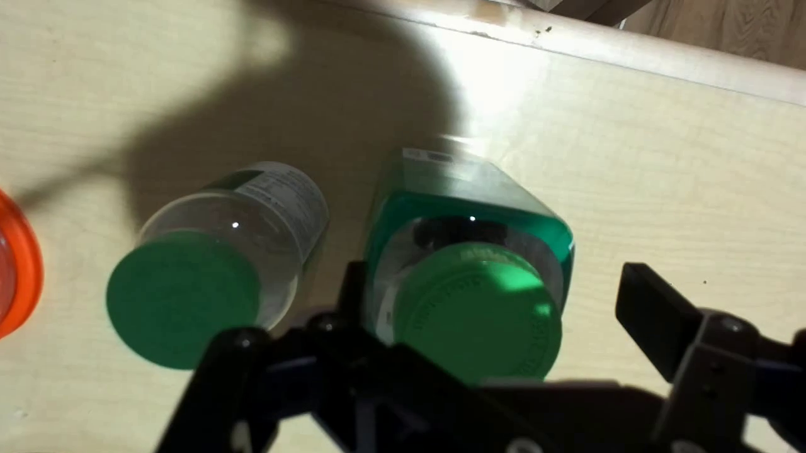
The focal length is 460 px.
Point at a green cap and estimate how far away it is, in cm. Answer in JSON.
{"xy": [183, 290], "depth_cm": 18.7}
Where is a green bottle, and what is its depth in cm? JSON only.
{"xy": [468, 253], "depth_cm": 15.4}
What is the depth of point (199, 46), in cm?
31.3
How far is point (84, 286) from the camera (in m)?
0.356
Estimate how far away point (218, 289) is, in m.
0.188
